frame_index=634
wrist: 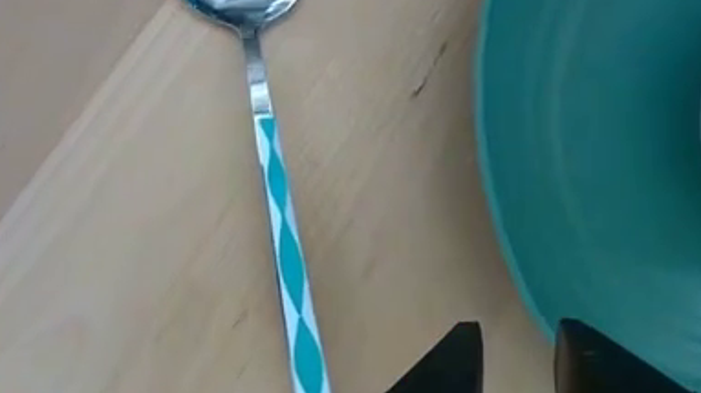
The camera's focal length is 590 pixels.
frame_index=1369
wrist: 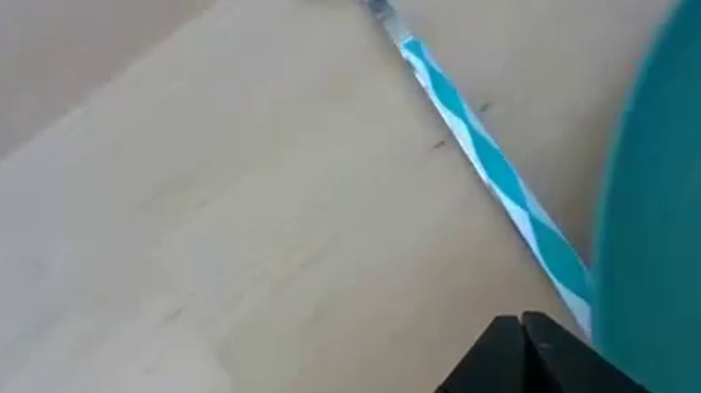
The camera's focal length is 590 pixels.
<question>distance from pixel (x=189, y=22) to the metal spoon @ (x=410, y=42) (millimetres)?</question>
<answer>The straight-line distance between pixel (x=189, y=22) and the metal spoon @ (x=410, y=42) is 67 mm.</answer>
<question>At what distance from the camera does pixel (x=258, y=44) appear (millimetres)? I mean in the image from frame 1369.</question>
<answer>The range from the camera to pixel (x=258, y=44) is 185 mm.</answer>
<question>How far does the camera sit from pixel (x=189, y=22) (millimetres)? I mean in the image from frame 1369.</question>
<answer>The distance between the lens and pixel (x=189, y=22) is 189 mm.</answer>
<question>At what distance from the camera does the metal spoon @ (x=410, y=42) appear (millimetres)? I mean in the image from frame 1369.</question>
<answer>In camera coordinates, the metal spoon @ (x=410, y=42) has a depth of 174 mm.</answer>
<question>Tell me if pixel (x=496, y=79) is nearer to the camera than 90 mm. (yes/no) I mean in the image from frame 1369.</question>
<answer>no</answer>
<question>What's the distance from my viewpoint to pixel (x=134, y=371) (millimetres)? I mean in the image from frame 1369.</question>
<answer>Along the camera's viewing axis, pixel (x=134, y=371) is 176 mm out.</answer>
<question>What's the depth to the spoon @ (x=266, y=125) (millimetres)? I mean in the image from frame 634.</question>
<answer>The z-distance from the camera to the spoon @ (x=266, y=125) is 181 mm.</answer>
